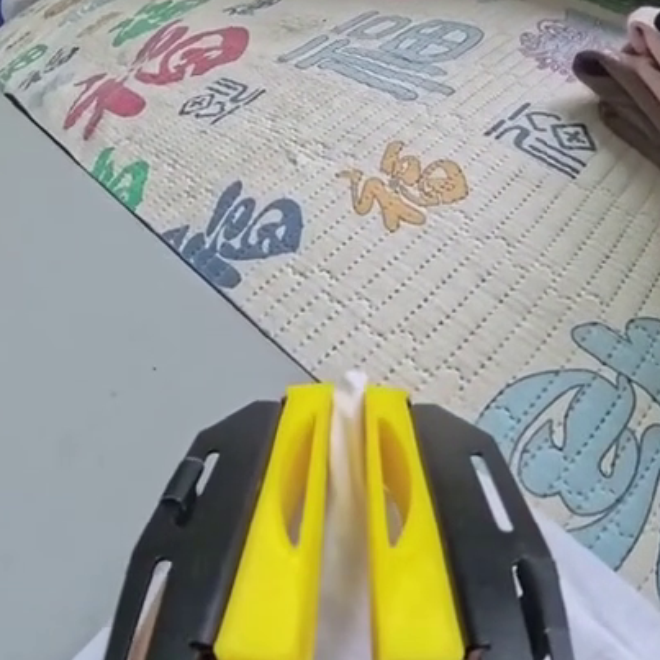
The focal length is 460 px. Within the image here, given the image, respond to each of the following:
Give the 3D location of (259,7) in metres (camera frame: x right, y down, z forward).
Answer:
(-0.137, -0.624, 0.768)

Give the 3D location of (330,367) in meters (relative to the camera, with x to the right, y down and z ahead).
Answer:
(0.000, 0.027, 0.327)

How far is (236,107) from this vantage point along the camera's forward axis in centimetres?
54.9

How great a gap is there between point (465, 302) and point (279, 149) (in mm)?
272

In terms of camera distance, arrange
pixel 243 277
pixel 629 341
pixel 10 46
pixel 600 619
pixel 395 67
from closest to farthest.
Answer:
pixel 600 619 → pixel 629 341 → pixel 243 277 → pixel 395 67 → pixel 10 46

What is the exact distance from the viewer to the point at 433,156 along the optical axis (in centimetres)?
43.1

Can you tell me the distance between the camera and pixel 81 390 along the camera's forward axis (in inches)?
13.92

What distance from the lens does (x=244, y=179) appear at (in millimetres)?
462

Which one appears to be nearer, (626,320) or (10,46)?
(626,320)

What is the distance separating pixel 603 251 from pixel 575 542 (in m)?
0.236

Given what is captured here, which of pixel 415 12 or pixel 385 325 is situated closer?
pixel 385 325

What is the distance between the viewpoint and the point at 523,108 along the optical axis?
454mm

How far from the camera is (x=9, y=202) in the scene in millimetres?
568

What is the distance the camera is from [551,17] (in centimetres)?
58.1

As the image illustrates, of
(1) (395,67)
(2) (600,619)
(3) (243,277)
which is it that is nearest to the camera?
(2) (600,619)

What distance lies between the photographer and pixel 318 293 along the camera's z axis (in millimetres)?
367

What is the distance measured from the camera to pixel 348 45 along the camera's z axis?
0.600 meters

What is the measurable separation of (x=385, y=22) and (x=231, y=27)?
0.284 metres

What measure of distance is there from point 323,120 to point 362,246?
0.204 m

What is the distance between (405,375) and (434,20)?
0.594 metres

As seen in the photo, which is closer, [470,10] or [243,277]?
[243,277]

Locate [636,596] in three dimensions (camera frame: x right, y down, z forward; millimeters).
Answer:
(189, 159, 212)

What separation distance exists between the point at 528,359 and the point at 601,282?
0.323ft
